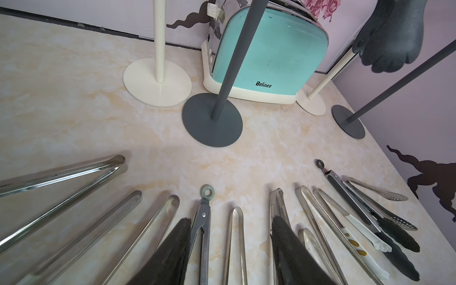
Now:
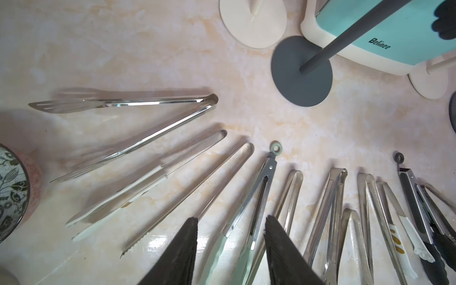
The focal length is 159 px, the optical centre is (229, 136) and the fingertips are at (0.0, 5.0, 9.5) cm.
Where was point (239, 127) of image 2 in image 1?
[160, 183]
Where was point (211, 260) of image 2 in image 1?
out of view
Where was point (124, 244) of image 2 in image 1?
out of view
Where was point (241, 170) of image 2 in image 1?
[167, 233]
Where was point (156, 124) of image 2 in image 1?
[36, 211]
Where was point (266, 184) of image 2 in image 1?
[202, 238]
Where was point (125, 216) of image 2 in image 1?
out of view
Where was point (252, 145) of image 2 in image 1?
[177, 198]
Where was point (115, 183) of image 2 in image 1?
out of view
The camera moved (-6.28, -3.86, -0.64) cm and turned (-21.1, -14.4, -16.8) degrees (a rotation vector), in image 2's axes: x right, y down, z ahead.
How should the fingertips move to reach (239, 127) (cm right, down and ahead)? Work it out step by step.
In image 1: (160, 183)
Lens distortion: small
Without the rotation = (160, 183) rotated by (21.1, 14.4, 16.8) degrees = (203, 108)
Shift in x = 203 - 239 = -36 px
Pixels from centre = 203 - 229 = -26 px
Depth = (focal length × move right - pixels from centre × move ahead) / shift = (159 × (-6.28) - (-26) × (-0.64)) / (-36) = (-998.52 - 16.64) / (-36) = -1015.16 / (-36) = 28.2 cm
Right of the camera = (x - centre x) × depth / focal length = (239 - 229) × 28.2 / 159 = 1.8 cm
Down from the camera = (y - centre y) × depth / focal length = (127 - 136) × 28.2 / 159 = -1.6 cm
From the fingertips = (right, down, depth) - fingertips = (1.8, -1.6, 28.2) - (0.0, 5.0, 9.5) = (1.8, -6.6, 18.7) cm
Between the fingers? no
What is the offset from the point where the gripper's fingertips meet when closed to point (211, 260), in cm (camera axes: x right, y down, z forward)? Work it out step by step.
In image 1: out of view, so can't triangulate
Depth ≈ 23.3 cm
Right of the camera ≈ -2.7 cm
Down from the camera ≈ 17.0 cm
From the fingertips = (right, down, depth) - fingertips = (-2.7, 17.0, 23.3) - (0.0, 5.0, 9.5) = (-2.7, 12.0, 13.8) cm
Between the fingers? no
